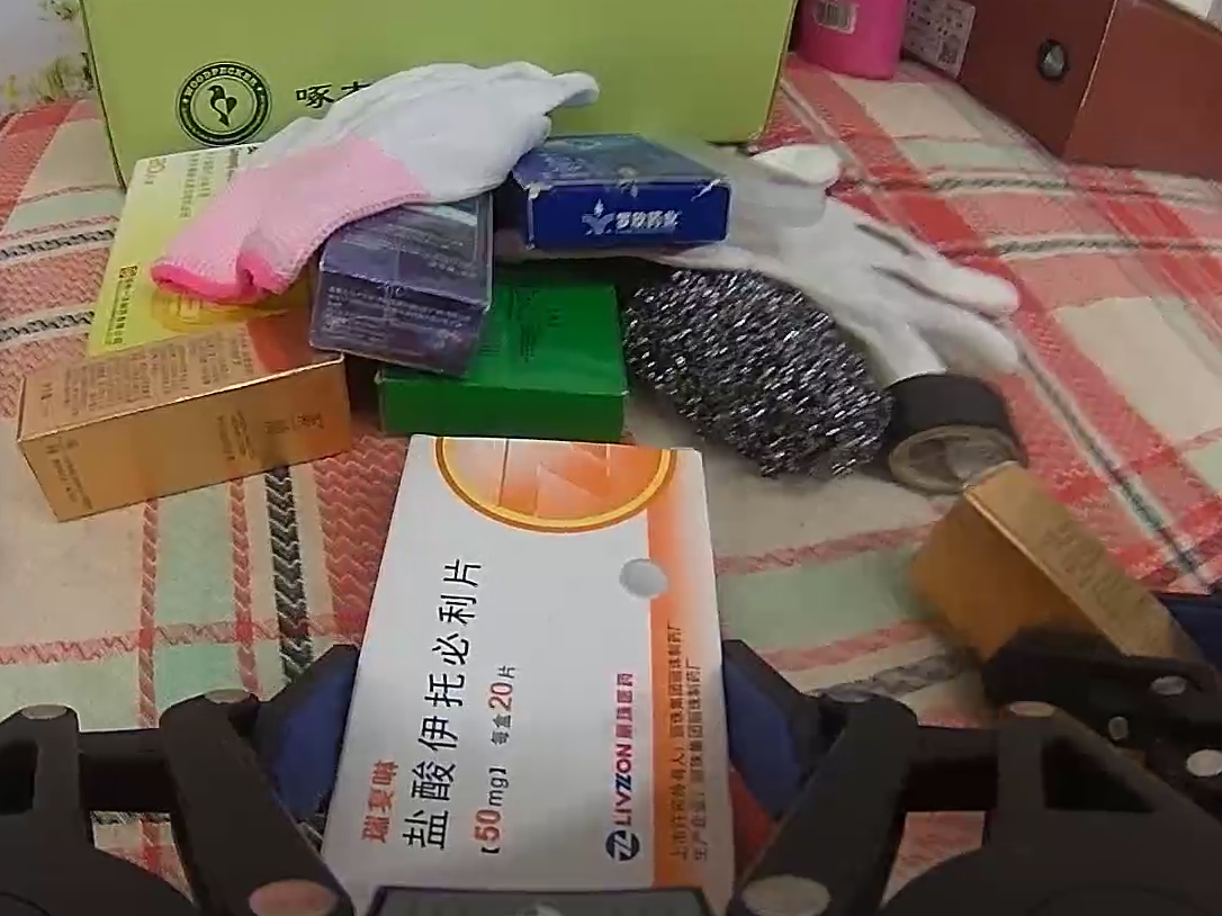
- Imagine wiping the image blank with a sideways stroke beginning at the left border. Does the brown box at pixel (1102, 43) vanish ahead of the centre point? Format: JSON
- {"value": "no"}
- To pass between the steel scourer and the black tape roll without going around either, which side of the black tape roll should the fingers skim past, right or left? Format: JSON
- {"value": "left"}
